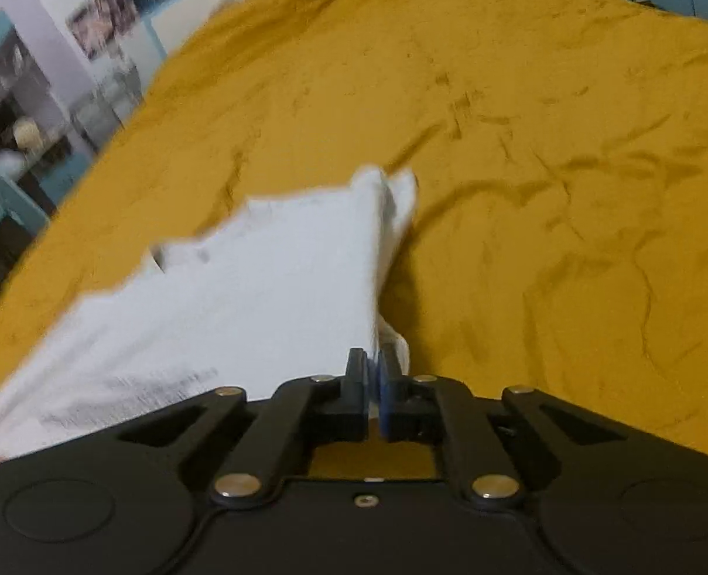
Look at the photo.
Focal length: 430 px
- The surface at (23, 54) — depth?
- 143 centimetres
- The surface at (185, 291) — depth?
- 42 centimetres
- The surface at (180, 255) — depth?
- 49 centimetres
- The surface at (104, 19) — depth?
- 158 centimetres
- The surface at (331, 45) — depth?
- 95 centimetres
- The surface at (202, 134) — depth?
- 88 centimetres
